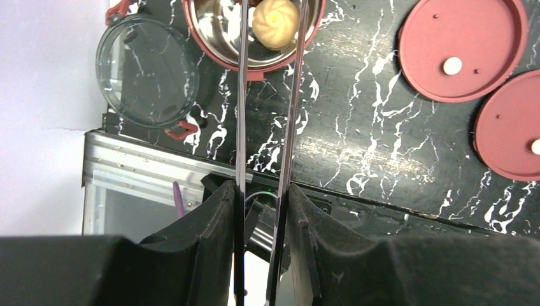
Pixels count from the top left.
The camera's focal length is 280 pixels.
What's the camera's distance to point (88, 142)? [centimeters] Roughly 44.6 cm.
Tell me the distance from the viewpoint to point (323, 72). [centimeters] Roughly 37.4 cm.
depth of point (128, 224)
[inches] Roughly 18.8 in.
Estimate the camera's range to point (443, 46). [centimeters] Roughly 34.6 cm.
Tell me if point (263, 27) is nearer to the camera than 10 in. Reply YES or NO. NO.
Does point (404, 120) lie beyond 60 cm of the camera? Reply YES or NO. NO.
